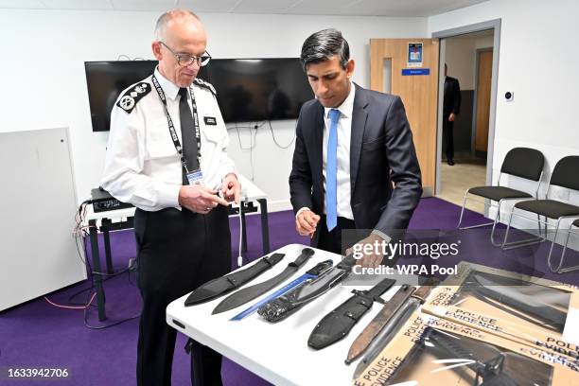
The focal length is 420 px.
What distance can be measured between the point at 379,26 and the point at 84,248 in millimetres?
4406

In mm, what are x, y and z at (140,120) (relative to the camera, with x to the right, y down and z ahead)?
(-551, -268, 1541)

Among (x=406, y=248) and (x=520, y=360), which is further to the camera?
(x=406, y=248)

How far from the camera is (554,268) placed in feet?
11.4

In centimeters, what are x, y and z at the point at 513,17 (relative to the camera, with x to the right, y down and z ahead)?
(231, -181, 430)

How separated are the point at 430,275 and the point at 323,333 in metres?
0.39

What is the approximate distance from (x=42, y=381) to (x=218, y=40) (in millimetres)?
3801

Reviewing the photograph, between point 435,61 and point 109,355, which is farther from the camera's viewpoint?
point 435,61

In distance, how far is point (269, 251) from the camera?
12.0 ft

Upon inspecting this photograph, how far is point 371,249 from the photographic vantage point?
1299mm

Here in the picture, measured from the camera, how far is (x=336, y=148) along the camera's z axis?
1.60 m

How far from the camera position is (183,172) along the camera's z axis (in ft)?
5.27

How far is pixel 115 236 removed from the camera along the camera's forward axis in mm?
4645

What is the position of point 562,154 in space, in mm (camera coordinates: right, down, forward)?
(2558, -359, 3902)

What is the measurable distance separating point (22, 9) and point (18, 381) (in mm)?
3573

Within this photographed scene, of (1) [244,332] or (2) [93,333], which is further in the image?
(2) [93,333]

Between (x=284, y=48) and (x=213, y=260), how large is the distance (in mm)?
3965

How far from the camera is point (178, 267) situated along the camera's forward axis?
161 centimetres

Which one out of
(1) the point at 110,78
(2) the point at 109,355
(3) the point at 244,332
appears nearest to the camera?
(3) the point at 244,332

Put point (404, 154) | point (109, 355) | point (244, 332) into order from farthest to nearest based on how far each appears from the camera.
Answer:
point (109, 355), point (404, 154), point (244, 332)

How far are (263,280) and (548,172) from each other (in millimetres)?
3790

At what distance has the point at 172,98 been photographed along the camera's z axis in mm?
1613

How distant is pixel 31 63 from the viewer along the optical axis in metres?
4.23
